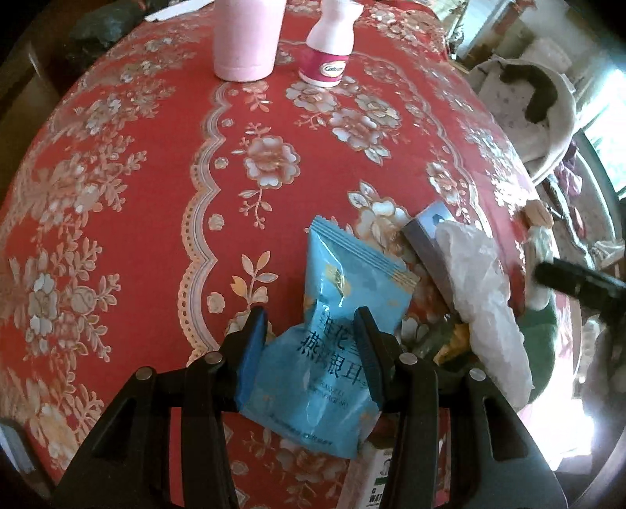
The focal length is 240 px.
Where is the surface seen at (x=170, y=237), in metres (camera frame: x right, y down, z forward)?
(-0.088, -0.012, 0.134)

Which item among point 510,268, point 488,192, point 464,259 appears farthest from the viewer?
point 488,192

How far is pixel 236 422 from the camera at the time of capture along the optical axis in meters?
0.11

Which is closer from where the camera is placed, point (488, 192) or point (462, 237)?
point (462, 237)

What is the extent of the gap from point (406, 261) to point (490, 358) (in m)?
0.09

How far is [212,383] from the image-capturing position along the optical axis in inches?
2.55

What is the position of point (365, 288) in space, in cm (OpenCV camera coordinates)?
(2.9, 1.7, 12.2)

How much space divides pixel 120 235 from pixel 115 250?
0.038 feet

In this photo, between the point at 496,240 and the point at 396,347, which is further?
the point at 496,240

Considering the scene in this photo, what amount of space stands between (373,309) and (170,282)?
11.6cm

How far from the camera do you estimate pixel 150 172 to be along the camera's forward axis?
0.14 metres

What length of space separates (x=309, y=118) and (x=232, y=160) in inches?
3.34

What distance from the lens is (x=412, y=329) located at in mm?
148

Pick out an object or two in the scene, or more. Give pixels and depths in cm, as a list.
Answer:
- blue snack wrapper (337, 324): 11.2 cm

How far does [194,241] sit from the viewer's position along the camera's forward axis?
0.14m

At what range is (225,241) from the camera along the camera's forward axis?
0.464 ft

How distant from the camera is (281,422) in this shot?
0.298 ft

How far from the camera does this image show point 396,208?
17.9 cm
